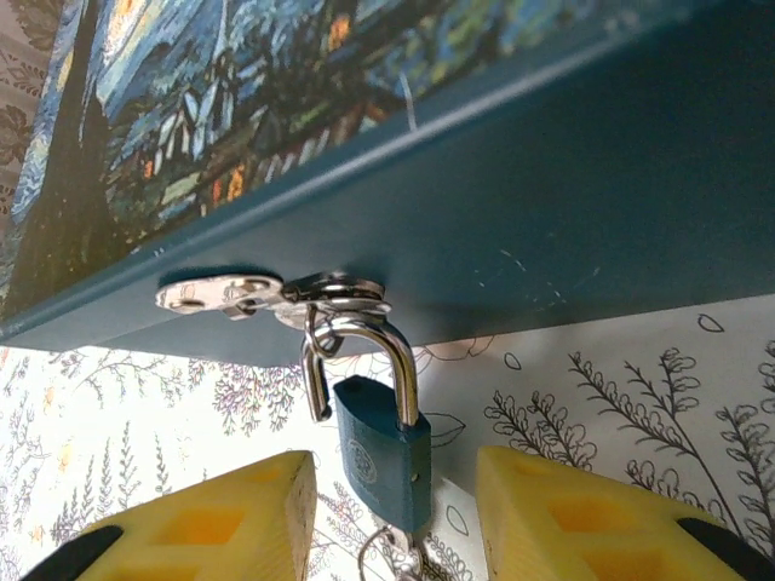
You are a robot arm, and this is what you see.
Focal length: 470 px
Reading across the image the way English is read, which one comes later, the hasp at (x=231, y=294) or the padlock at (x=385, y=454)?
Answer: the padlock
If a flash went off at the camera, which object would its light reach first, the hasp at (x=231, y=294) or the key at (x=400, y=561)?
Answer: the hasp
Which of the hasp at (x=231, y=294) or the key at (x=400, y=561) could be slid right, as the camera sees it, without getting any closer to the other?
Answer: the key
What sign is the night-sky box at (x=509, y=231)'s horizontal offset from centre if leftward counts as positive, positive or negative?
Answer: negative
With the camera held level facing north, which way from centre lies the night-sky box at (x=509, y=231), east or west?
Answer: east
